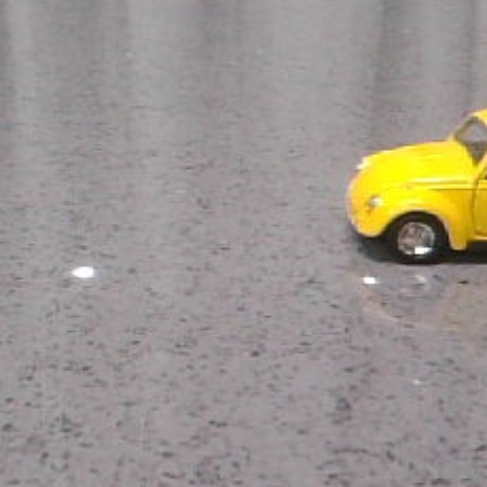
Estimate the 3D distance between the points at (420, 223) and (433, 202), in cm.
0.8
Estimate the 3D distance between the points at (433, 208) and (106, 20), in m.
0.603
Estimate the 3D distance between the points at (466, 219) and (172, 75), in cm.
48.7
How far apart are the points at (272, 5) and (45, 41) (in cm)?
17.2
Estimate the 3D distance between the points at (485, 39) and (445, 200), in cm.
49.4
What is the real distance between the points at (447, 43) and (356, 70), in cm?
7.0
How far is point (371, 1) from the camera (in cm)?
75.4
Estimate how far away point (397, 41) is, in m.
0.803
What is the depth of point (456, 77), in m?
0.776
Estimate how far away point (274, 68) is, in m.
0.801
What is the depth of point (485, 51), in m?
0.768
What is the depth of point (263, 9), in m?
0.788
